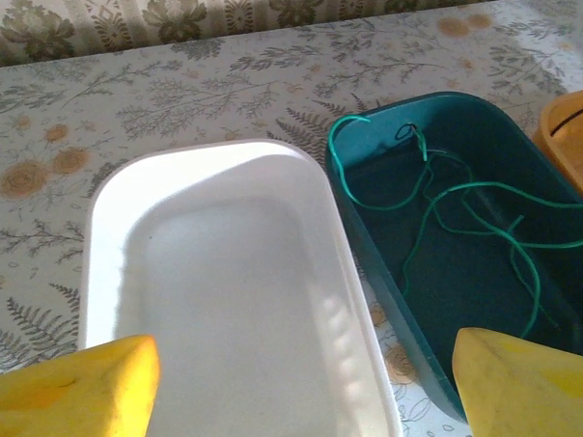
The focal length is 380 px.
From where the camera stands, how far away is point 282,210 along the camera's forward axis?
0.322 meters

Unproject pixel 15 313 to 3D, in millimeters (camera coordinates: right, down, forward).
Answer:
(-202, 70, 278)

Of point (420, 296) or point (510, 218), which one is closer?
point (420, 296)

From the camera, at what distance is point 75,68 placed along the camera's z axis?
0.400 meters

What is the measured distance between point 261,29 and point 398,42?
16.6cm

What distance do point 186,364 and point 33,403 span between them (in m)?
0.207

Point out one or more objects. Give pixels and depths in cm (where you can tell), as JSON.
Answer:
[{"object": "white tray", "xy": [98, 223], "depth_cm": 24.7}, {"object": "green cable", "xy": [449, 190]}]

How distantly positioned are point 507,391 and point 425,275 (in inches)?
9.40

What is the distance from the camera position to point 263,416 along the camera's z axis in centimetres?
25.0

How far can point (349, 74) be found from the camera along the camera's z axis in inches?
16.13

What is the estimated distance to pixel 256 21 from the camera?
17.55 inches

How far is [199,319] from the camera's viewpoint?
0.278 meters

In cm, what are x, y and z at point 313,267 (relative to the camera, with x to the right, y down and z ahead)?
(1.7, 3.9, 29.9)

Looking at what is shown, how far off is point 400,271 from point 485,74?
0.273 meters

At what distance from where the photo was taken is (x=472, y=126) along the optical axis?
32.1cm

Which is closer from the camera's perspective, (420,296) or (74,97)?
(420,296)

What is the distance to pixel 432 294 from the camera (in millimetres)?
291

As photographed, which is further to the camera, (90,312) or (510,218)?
(510,218)
